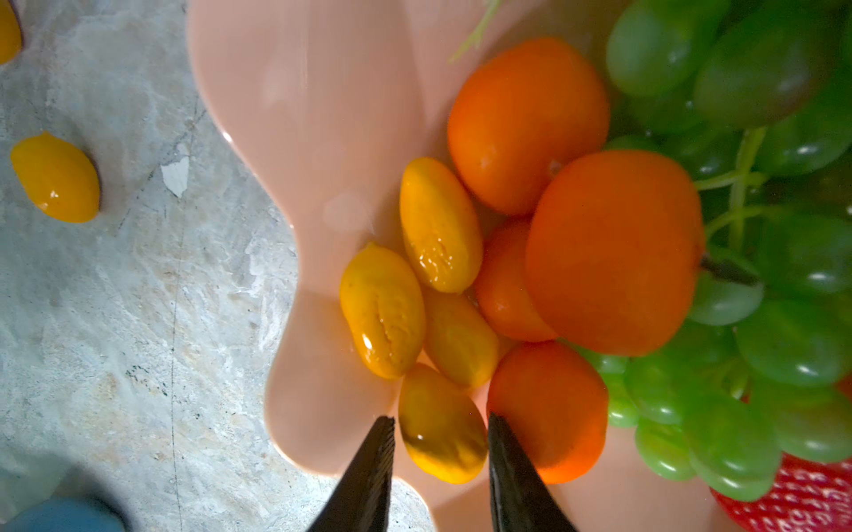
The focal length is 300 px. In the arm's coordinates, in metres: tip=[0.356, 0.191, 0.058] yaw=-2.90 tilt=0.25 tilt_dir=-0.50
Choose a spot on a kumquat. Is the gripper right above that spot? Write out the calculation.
Kumquat: pixel (437, 440)
Going straight down, the gripper lands at: (434, 433)
Gap right in the image ~ 0.001 m
Gap up in the image ~ 0.002 m
Image right, in the arm's axes = (cos(yaw), sin(yaw)) = (cos(-2.90), sin(-2.90)) = (-0.971, -0.239)
Image up, in the arm's axes = (-sin(yaw), cos(yaw)) = (0.239, -0.971)
Move = gap right * image right + gap up * image up = 0.001 * (-0.971, -0.239) + 0.002 * (0.239, -0.971) = (0.000, -0.002) m
Target = tip + move = (0.356, 0.191) + (0.000, -0.002) = (0.356, 0.189) m
Length of the move = sqrt(0.000**2 + (-0.002)**2) = 0.002 m
Lined up (within 0.02 m)? 0.002 < 0.02, so yes
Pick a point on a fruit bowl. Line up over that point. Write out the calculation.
Fruit bowl: pixel (313, 91)
Going straight down, the gripper lands at: (434, 433)
Gap right in the image ~ -0.030 m
Gap up in the image ~ 0.092 m
Image right, in the arm's axes = (cos(yaw), sin(yaw)) = (cos(-2.90), sin(-2.90)) = (-0.971, -0.239)
Image up, in the arm's axes = (-sin(yaw), cos(yaw)) = (0.239, -0.971)
Move = gap right * image right + gap up * image up = -0.030 * (-0.971, -0.239) + 0.092 * (0.239, -0.971) = (0.051, -0.082) m
Target = tip + move = (0.356, 0.191) + (0.051, -0.082) = (0.407, 0.109) m
Length of the move = sqrt(0.051**2 + (-0.082)**2) = 0.097 m
Lined up already (within 0.02 m)? 0.097 >= 0.02, so no
